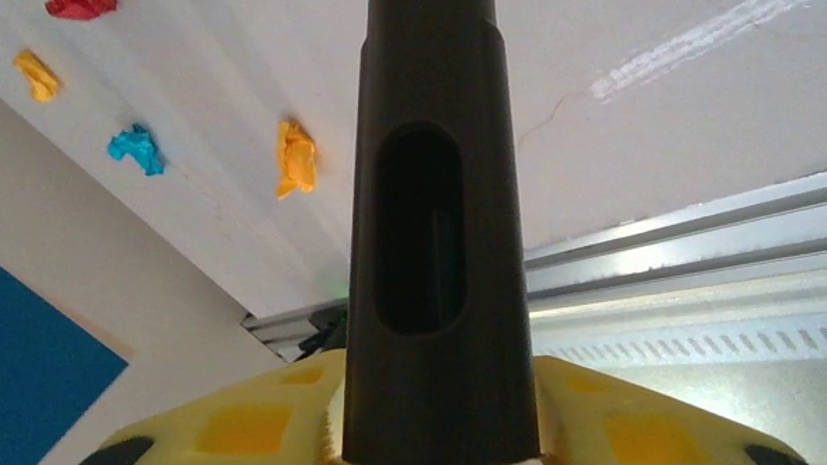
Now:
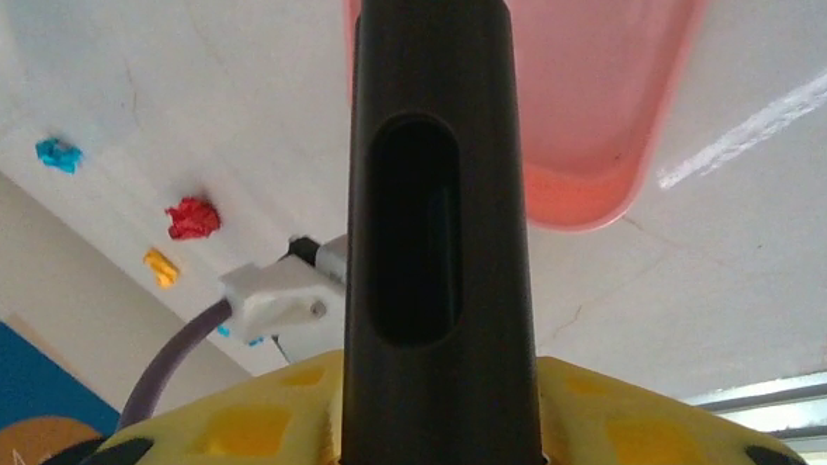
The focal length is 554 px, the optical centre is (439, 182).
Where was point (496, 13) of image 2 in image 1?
on the gripper
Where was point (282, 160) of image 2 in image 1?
out of view
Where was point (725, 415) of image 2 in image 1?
[692, 237]
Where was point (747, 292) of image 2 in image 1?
[772, 67]
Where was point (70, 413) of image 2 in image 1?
out of view
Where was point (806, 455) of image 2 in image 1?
[766, 279]
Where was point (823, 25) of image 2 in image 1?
out of view
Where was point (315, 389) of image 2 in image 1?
on the gripper
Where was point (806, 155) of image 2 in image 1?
out of view
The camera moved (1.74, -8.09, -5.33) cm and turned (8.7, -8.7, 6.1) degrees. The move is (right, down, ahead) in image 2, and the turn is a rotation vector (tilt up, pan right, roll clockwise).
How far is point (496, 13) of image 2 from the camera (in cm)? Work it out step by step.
Same point in image 1: it moves with the camera, so can't triangulate
Depth by eye ~ 8.0 cm
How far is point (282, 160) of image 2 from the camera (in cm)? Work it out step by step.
Same point in image 1: out of view, so can't triangulate
Depth by eye ~ 37.9 cm
